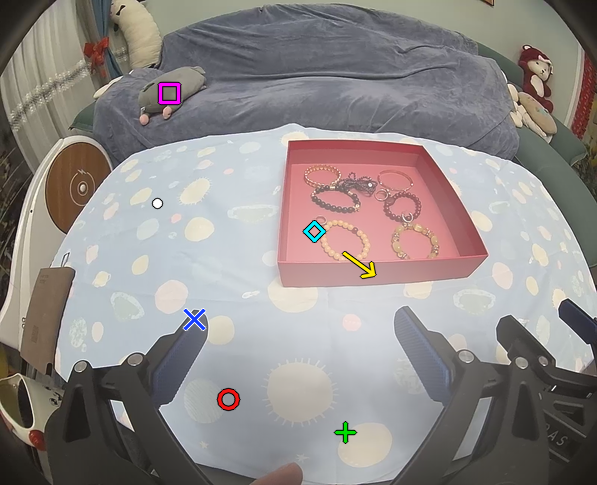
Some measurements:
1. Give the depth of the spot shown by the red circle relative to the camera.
17.5 cm
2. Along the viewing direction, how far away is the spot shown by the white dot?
35.3 cm
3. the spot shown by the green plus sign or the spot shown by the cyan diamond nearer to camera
The spot shown by the green plus sign
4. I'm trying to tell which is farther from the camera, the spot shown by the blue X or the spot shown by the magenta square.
The spot shown by the magenta square
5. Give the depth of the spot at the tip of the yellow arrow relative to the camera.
22.4 cm
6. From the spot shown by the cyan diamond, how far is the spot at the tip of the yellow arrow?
10.1 cm
